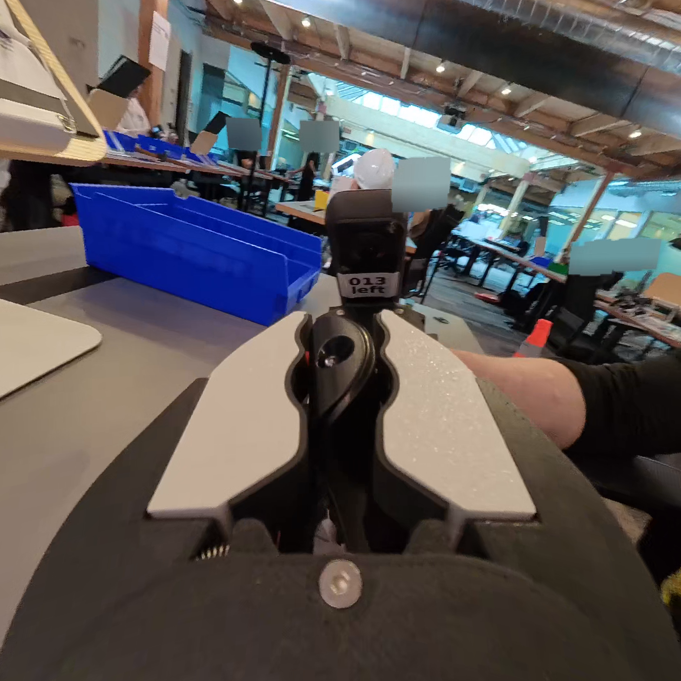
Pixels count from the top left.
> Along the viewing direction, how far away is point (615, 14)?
289.8 cm
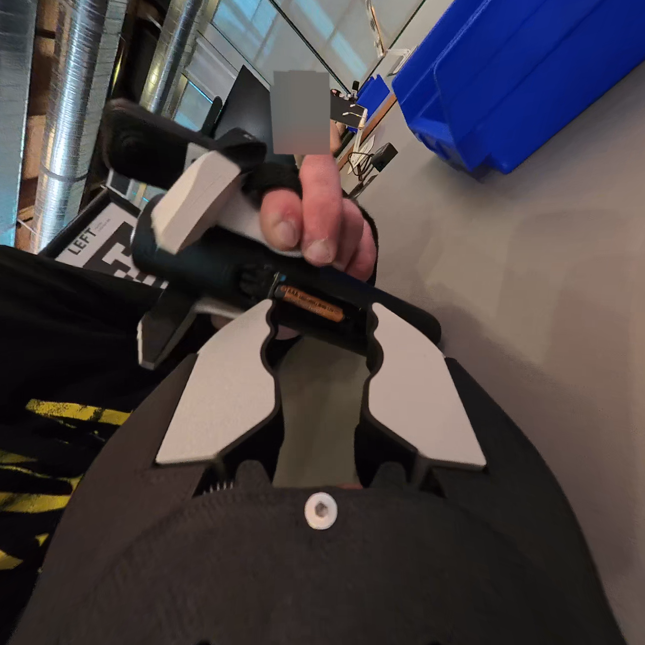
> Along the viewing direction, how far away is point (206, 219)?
10.3 cm
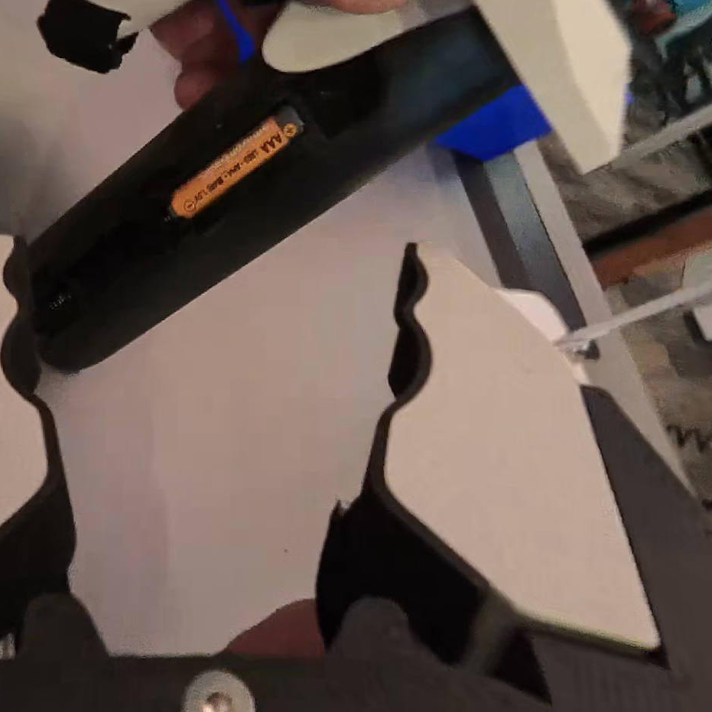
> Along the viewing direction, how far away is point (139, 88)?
24.9 cm
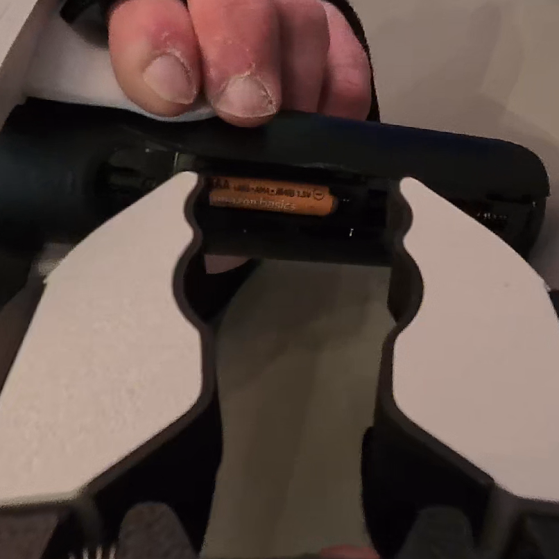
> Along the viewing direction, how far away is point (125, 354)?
8.1 cm
